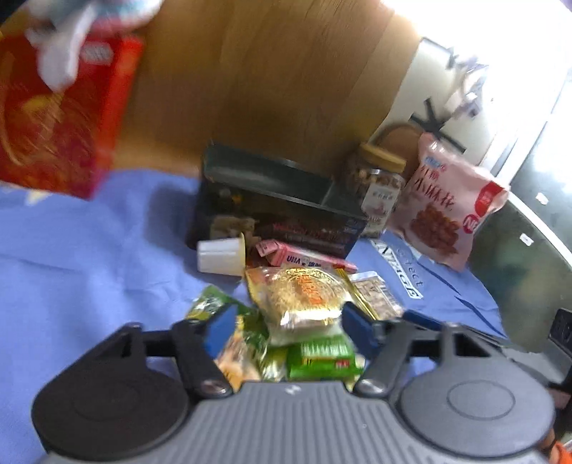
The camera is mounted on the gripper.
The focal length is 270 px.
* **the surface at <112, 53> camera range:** 16 cm
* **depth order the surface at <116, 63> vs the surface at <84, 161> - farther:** the surface at <84, 161>
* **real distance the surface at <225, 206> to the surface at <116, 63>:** 19 cm
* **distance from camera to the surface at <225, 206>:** 25 cm
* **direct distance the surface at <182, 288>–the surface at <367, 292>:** 19 cm
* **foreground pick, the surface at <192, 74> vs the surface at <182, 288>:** the surface at <182, 288>
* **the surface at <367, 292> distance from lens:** 28 cm
